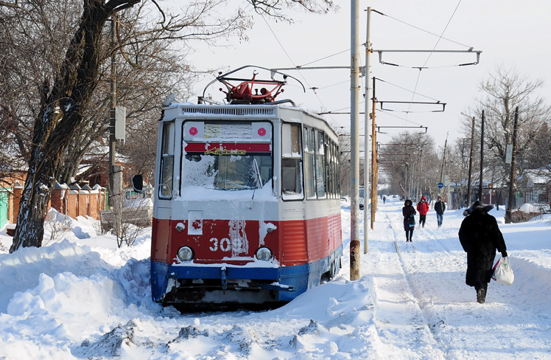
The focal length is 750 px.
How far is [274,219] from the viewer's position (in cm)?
1036

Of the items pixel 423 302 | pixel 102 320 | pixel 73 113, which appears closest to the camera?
pixel 102 320

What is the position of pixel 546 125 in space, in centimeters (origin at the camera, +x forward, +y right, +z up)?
(6809, 2477, 495)

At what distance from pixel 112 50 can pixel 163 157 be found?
14.9ft

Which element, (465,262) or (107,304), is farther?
(465,262)

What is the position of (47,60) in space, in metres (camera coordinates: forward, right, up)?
(13.76, -4.23, 2.22)

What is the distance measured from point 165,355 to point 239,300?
4.54 m

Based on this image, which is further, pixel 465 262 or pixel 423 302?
pixel 465 262

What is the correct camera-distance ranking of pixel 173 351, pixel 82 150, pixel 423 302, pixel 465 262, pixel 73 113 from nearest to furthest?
1. pixel 173 351
2. pixel 423 302
3. pixel 73 113
4. pixel 465 262
5. pixel 82 150

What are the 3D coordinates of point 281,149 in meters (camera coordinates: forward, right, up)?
(10.61, 0.08, 0.44)

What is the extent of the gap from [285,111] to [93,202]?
115 ft

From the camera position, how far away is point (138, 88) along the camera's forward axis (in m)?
21.6

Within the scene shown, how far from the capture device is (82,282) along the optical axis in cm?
992

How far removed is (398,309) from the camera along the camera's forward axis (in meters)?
11.0

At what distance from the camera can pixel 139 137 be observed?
35.4m

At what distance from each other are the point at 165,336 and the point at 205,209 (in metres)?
2.35

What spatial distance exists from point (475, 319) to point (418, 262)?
904 cm

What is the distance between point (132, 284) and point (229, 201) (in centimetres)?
281

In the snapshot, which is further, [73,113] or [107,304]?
[73,113]

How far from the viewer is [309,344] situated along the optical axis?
25.1 feet

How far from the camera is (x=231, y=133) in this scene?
34.9 ft

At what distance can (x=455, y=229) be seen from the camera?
37240mm

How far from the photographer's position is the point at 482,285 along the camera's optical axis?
1179 centimetres
